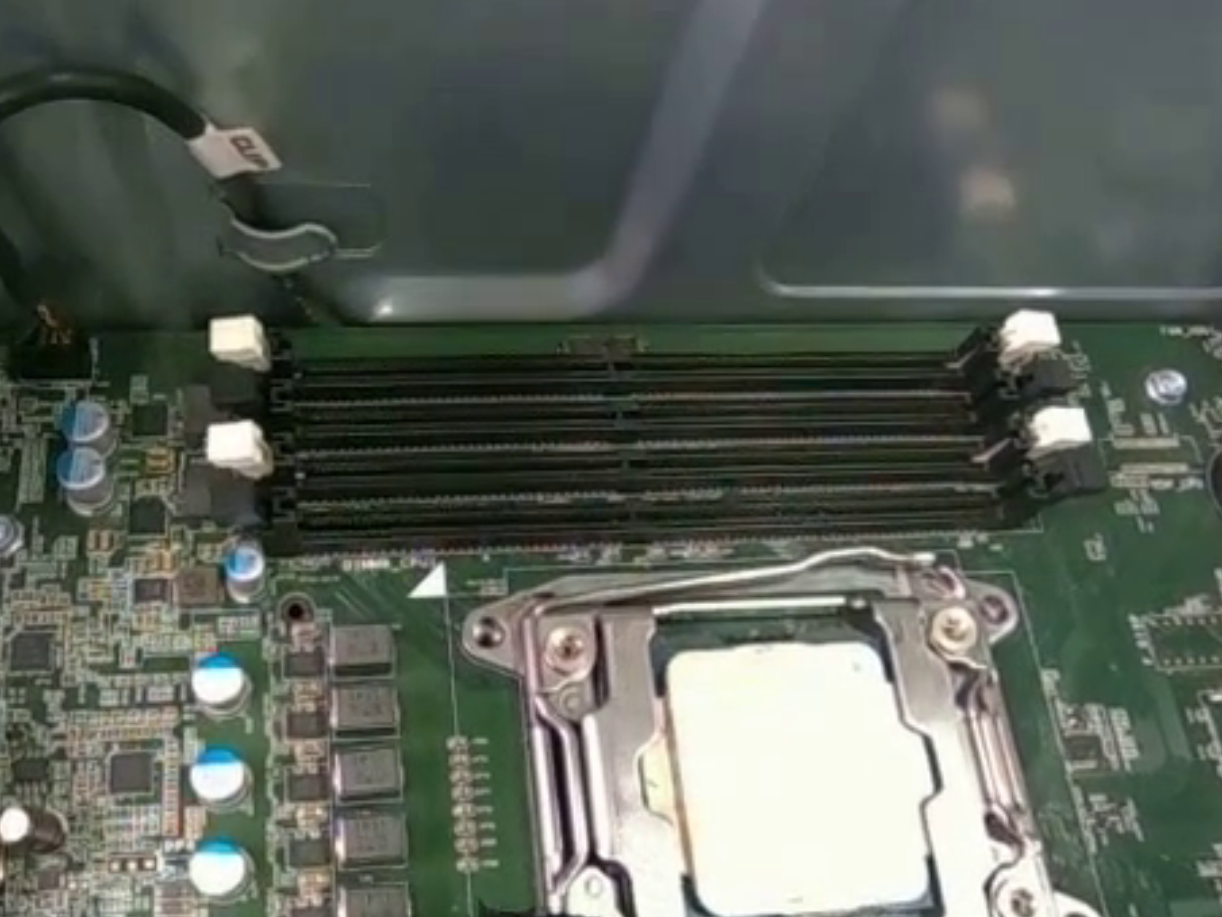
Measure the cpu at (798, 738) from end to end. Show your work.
Physical size ≈ 4.4 cm
Edges: (792, 642), (811, 912)
Apparent size = √((811 - 792)² + (912 - 642)²) = 271 px
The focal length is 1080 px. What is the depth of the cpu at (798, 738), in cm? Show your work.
Distance = focal length · physical size / apparent size = 1080 · 4.4 / 271 = 17.5 cm
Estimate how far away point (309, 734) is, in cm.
17.6
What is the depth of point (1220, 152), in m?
0.18
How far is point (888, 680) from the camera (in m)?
0.19
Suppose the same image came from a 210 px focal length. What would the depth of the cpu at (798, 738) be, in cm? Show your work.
Distance = focal length · physical size / apparent size = 210 · 4.4 / 271 = 3.4 cm
